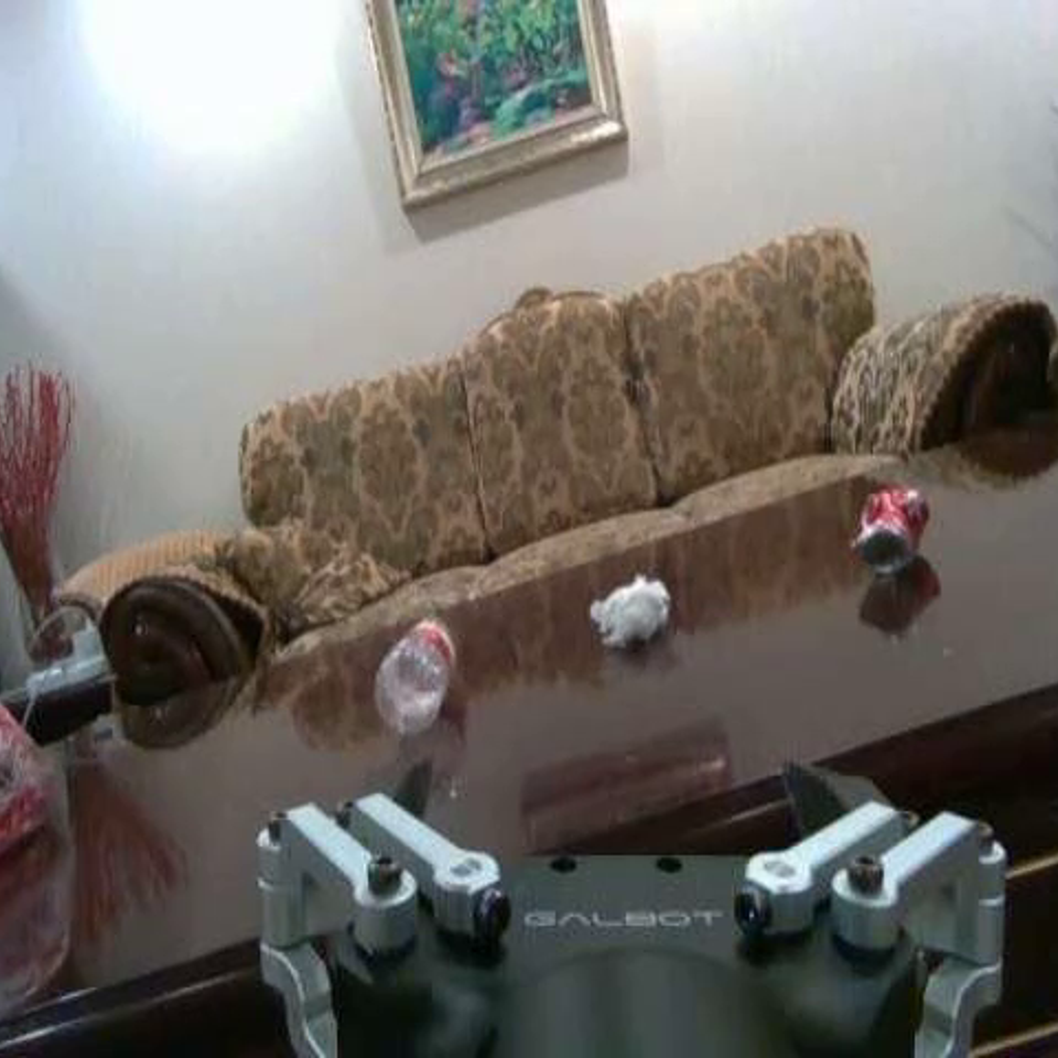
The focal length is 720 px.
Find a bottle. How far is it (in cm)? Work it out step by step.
Location: (415, 671)
Edge pixels: (383, 663), (447, 687)
Span in pixels = √((447 − 383)² + (687 − 663)²) = 68 px
Physical span ≈ 6.2 cm
Distance = focal length × physical span / span in pixels = 720 × 6.2 / 68 = 65.6 cm
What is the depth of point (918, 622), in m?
0.557
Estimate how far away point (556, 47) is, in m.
2.378
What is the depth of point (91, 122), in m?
2.413
